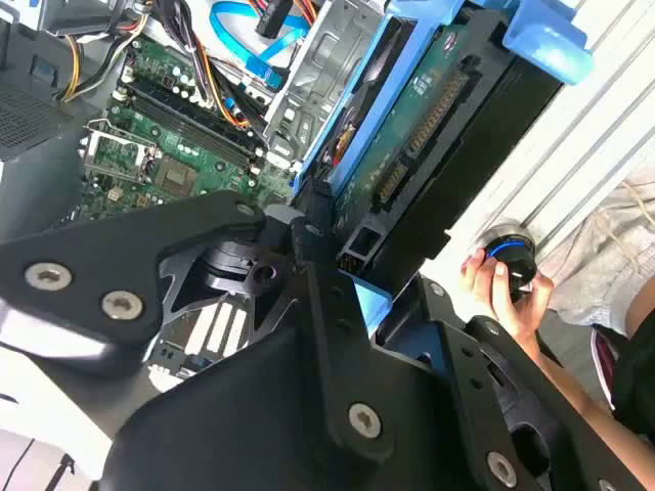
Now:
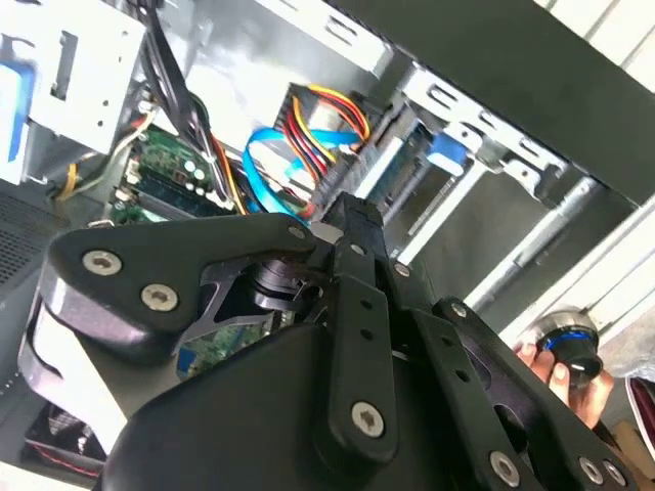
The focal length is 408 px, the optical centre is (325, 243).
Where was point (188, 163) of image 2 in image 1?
[175, 68]
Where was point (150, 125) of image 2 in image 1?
[143, 33]
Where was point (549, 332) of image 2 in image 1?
[492, 241]
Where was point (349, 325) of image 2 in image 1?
on the gripper
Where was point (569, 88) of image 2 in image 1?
out of view
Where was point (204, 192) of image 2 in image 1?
[188, 95]
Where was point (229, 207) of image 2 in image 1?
[209, 106]
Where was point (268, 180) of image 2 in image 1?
[240, 74]
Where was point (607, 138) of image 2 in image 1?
out of view
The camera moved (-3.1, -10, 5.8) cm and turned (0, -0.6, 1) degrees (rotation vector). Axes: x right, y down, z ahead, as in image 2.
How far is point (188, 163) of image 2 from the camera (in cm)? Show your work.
Same point in image 1: (175, 68)
Lens distortion: small
Corrected for the turn = (175, 68) rotated by (0, 0.6, -1) degrees = (177, 71)
Disparity in y = 71 - 163 = -92 px
Pixels from centre = 71 - 243 = -172 px
Depth = (focal length · move down - pixels from centre · move ahead) / disparity = (408 · (-10) - (-172) · 5.8) / (-92) = (-4080 - (-997.6)) / (-92) = -3082.4 / (-92) = 33.5 cm
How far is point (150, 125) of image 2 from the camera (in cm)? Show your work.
Same point in image 1: (143, 33)
Lens distortion: small
Corrected for the turn = (143, 33) rotated by (0, 0.6, -1) degrees = (144, 37)
Disparity in y = 37 - 125 = -88 px
Pixels from centre = 37 - 243 = -206 px
Depth = (focal length · move down - pixels from centre · move ahead) / disparity = (408 · (-10) - (-206) · 5.8) / (-88) = (-4080 - (-1194.8)) / (-88) = -2885.2 / (-88) = 32.8 cm
